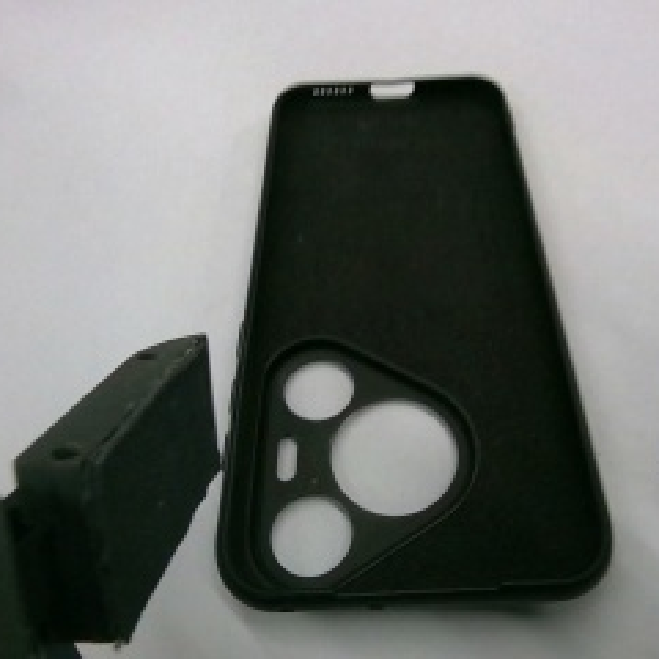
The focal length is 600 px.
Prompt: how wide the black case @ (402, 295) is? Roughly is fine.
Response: 8 centimeters

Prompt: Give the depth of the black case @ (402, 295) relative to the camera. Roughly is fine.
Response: 16 centimeters

